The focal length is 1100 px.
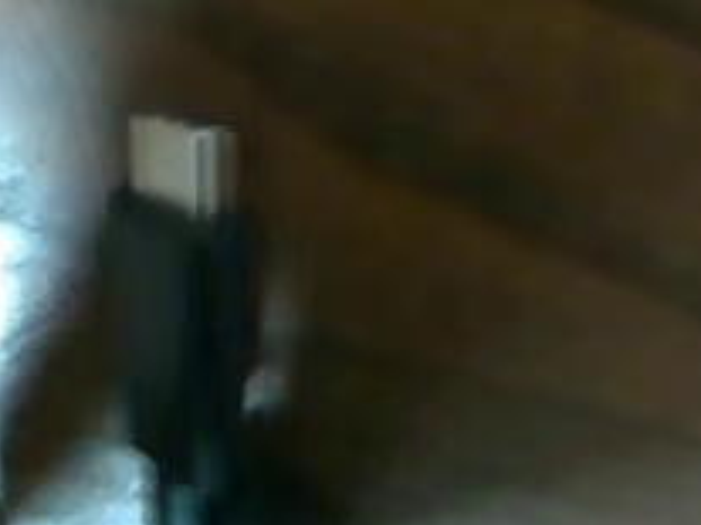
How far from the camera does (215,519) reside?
3.81 inches

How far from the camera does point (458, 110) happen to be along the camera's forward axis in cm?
8.4

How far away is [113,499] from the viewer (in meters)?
0.10

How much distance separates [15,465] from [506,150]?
1.97 inches

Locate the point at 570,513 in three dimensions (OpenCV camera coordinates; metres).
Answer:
(0.017, 0.020, 0.099)

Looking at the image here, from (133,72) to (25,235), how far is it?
0.055 ft

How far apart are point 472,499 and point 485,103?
1.36 inches

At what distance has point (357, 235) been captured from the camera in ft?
0.29

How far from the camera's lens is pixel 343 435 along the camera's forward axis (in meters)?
0.10

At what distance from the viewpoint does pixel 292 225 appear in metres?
0.09

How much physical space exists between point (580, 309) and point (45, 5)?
4.7 cm

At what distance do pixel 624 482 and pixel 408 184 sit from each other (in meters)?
0.03

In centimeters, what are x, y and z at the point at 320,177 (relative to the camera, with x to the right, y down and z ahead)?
(-0.3, -0.7, 8.6)

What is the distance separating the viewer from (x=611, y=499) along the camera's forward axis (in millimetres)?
99

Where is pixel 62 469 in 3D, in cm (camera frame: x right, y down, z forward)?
(-2.6, 1.9, 9.7)

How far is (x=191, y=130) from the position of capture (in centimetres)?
8.3

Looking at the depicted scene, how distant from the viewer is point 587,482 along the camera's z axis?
3.86 inches
